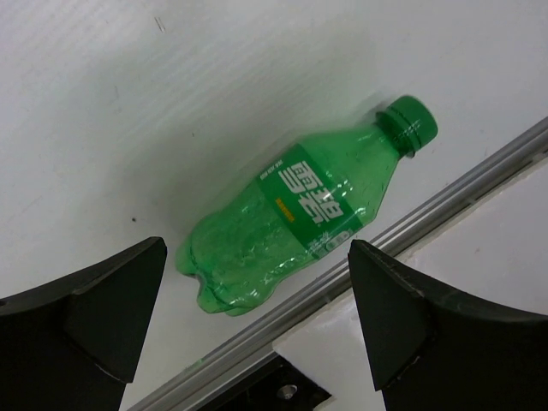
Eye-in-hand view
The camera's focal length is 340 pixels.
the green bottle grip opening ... 2.2 inches.
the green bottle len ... 5.9 inches.
